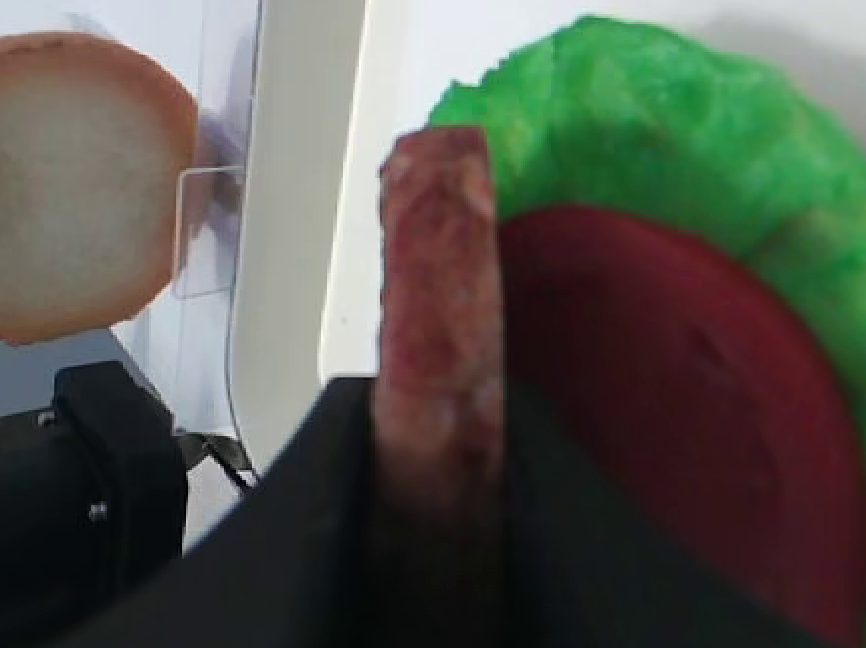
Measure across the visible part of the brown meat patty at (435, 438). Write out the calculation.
Real span ≈ 1.4 cm
Edge pixels: (371, 435), (503, 442)
Span in the image = √((503 - 371)² + (442 - 435)²) = 132 px
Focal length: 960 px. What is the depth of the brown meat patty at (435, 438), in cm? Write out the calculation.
Distance = focal length · real span / span in the image = 960 · 1.4 / 132 = 10.2 cm
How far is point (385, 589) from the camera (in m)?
0.097
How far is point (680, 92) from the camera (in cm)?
14.1
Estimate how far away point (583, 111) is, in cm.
15.6
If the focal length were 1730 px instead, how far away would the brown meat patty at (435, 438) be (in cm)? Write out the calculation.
Distance = focal length · real span / span in the image = 1730 · 1.4 / 132 = 18.3 cm
